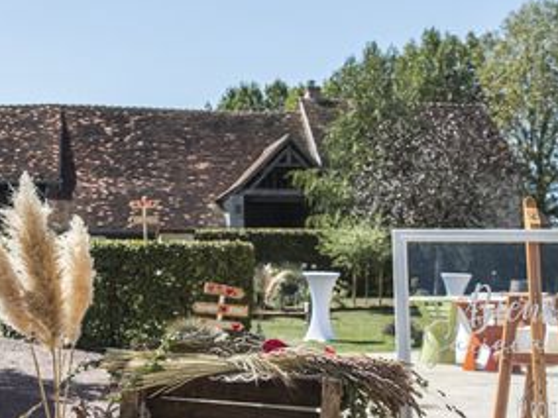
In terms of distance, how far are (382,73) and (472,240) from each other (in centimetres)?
2423

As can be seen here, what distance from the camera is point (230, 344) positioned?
400 centimetres

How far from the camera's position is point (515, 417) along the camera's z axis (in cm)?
637

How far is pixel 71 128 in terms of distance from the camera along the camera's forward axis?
40440 mm

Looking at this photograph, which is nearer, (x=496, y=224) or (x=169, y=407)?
(x=169, y=407)

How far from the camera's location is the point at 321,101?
43.7m

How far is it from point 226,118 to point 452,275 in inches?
1439

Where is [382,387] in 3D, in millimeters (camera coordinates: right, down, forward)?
(382, 665, 3677)

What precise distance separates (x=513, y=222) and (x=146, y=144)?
1509 cm

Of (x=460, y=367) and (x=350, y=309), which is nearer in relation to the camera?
(x=460, y=367)

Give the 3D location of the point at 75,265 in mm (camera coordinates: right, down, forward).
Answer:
(-811, 225, 3889)

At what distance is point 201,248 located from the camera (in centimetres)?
1508

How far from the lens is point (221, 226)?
117 feet

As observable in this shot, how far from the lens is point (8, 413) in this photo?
9222 millimetres

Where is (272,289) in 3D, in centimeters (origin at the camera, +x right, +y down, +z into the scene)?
(-17, 196, 2397)

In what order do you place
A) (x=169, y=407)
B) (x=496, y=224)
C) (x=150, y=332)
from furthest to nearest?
(x=496, y=224) → (x=150, y=332) → (x=169, y=407)

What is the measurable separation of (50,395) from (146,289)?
201 inches

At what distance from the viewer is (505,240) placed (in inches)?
239

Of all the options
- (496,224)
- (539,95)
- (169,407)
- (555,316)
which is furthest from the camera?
(539,95)

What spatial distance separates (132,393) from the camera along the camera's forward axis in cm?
378

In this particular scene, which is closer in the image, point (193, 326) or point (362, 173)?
point (193, 326)

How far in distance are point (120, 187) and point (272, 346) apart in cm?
3375

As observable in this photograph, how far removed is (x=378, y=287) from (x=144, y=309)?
43.6 ft
